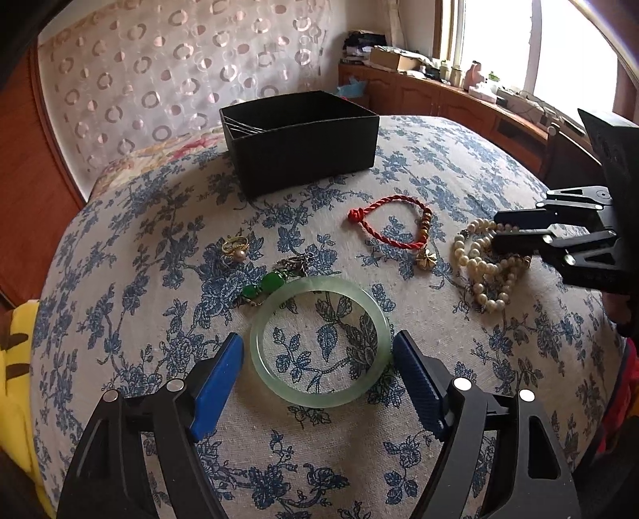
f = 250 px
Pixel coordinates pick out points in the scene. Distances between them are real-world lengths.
How far are the spot at [260, 177] and the spot at [284, 220] from each other? A rough figure will do. Answer: about 4 centimeters
Who is nearer to the camera, the spot at [270, 143] or the spot at [464, 86]? Answer: the spot at [270, 143]
whats closer to the camera the spot at [329, 386] or the spot at [129, 162] Answer: the spot at [329, 386]
